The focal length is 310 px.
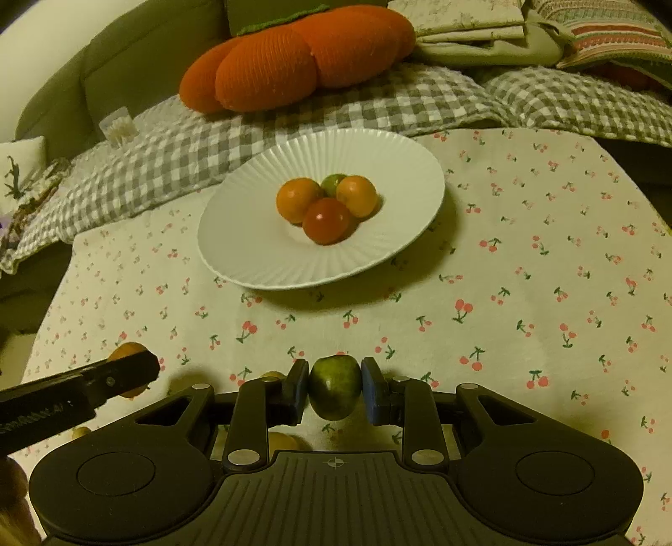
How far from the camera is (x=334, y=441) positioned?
0.542 ft

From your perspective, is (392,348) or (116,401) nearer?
(392,348)

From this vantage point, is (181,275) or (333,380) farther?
(181,275)

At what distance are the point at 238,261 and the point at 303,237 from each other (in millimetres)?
64

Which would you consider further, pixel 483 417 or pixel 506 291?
pixel 506 291

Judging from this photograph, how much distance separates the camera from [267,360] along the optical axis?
8.18 inches

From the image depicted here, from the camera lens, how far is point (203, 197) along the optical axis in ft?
1.172

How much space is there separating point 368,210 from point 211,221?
139mm

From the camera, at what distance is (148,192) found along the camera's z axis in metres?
0.369

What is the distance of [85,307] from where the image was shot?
30.0 cm

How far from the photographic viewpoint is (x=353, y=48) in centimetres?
28.2

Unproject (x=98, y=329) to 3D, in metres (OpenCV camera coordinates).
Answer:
(-0.262, 0.043, 0.270)

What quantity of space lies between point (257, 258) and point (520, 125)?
35.4 centimetres

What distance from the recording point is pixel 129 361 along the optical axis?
134 millimetres

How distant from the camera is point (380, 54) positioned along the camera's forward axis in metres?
0.294

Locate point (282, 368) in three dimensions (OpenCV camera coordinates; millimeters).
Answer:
(-36, 52, 202)

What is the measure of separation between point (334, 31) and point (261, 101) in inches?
4.91

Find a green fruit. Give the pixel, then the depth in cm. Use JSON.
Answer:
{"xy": [334, 386], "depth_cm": 12.2}
